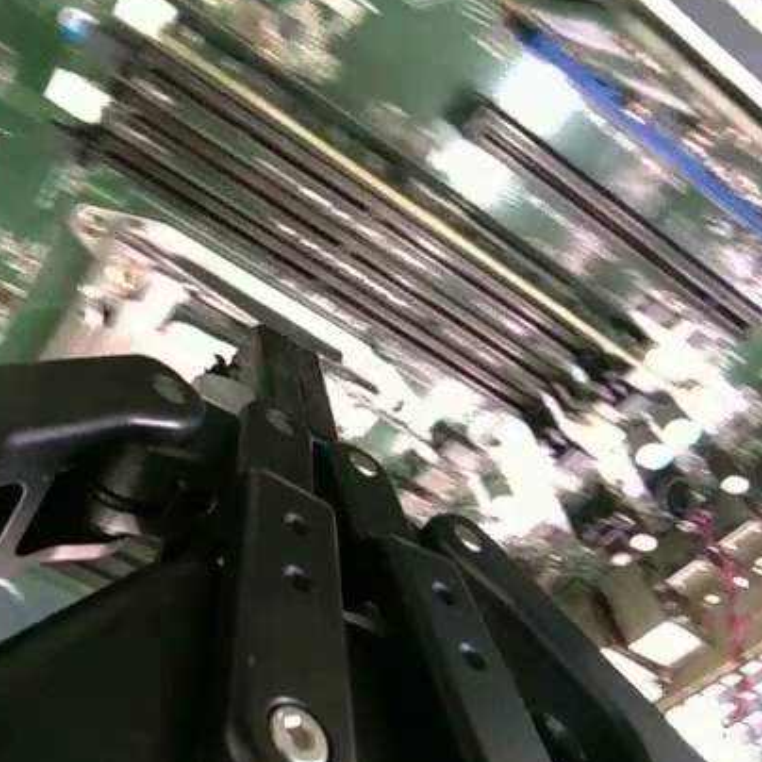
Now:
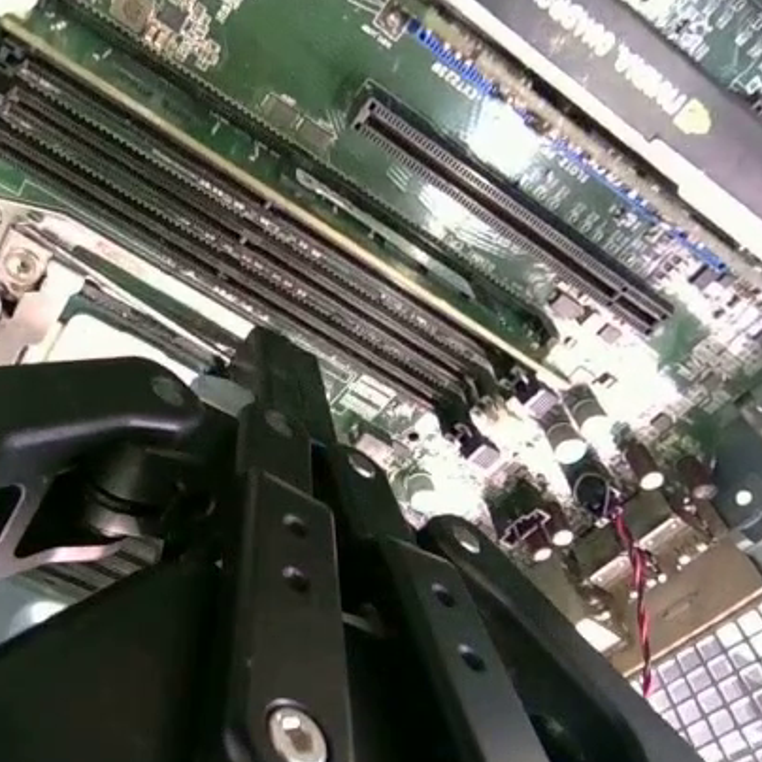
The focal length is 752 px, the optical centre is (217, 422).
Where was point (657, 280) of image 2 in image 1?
[748, 287]
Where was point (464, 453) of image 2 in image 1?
[559, 460]
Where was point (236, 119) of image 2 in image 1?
[348, 129]
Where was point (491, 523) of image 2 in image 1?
[569, 528]
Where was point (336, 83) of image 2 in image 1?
[448, 95]
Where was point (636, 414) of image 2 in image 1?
[719, 419]
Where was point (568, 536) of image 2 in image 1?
[648, 540]
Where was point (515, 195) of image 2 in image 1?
[620, 203]
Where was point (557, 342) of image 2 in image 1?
[651, 347]
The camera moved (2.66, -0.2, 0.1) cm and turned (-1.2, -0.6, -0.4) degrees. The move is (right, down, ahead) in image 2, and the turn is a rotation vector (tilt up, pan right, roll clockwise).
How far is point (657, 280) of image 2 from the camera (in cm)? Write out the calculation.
In image 1: (748, 287)
Lens distortion: too large to triangulate
Estimated depth ~ 17.9 cm
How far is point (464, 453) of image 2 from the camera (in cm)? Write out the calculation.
In image 1: (559, 460)
Lens distortion: small
Corrected for the turn = (559, 460) rotated by (1.2, 0.6, 0.4) degrees = (568, 447)
Disparity in x = 568 - 464 = 104 px
Pixels from centre = 568 - 217 = 351 px
Depth = (focal length * move right - pixels from centre * move ahead) / disparity = (752 * 2.66 - 351 * 0.1) / 104 = (2000.32 - 35.1) / 104 = 1965.22 / 104 = 18.9 cm
